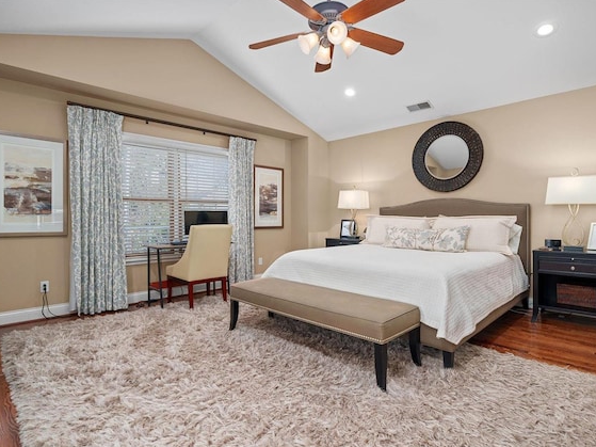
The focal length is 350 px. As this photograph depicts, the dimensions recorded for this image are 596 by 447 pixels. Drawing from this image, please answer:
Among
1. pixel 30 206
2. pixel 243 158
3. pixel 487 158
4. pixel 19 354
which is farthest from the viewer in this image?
pixel 243 158

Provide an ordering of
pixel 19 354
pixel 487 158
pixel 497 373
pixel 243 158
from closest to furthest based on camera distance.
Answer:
pixel 497 373 < pixel 19 354 < pixel 487 158 < pixel 243 158

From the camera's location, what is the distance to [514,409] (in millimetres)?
1878

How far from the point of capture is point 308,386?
85.4 inches

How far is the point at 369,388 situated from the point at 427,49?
134 inches

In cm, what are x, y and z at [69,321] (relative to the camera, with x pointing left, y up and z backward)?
(231, -99, -360)

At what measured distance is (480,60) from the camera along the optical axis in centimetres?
363

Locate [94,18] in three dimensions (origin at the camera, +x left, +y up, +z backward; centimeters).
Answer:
(189, 190, -329)

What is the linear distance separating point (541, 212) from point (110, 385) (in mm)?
4433

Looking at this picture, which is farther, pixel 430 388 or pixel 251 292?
pixel 251 292

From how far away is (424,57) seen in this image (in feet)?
12.5

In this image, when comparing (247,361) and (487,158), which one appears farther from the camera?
(487,158)

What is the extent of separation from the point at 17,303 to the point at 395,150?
4.99m

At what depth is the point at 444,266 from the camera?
8.72ft

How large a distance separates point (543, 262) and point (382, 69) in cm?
278

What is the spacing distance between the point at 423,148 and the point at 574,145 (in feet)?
5.60

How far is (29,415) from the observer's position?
6.24 ft

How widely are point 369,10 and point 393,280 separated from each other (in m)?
1.93

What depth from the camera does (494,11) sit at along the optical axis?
3.05 meters

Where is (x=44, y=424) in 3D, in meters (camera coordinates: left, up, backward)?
(1.30, -1.02, -1.83)

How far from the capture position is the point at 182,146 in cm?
485

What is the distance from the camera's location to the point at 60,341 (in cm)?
297

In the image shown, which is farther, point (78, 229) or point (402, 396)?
point (78, 229)
